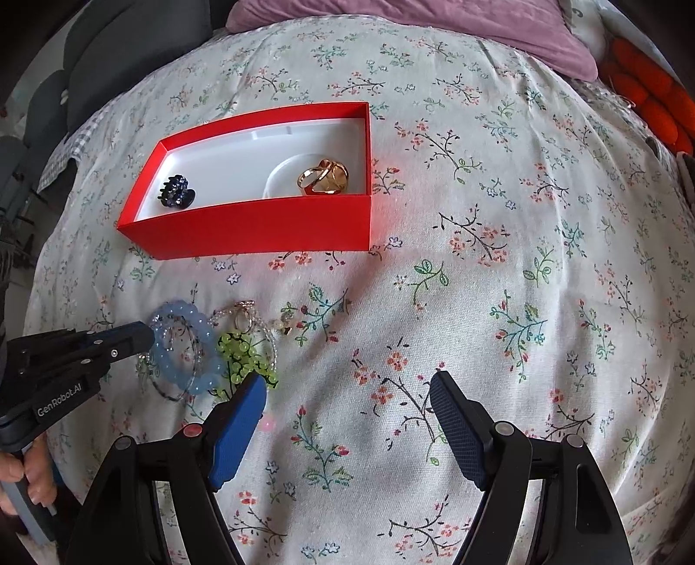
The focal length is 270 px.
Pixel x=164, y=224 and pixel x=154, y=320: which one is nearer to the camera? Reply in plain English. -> Pixel x=164, y=224 is in front.
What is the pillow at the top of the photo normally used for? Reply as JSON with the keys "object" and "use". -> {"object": "pillow", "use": "resting the head on while sleeping or lying down"}
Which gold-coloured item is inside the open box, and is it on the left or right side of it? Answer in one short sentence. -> A gold-coloured ring-like piece is in the right side of the box.
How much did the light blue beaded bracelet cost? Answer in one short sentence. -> The photo doesn't show the bracelet's price, so I can't tell.
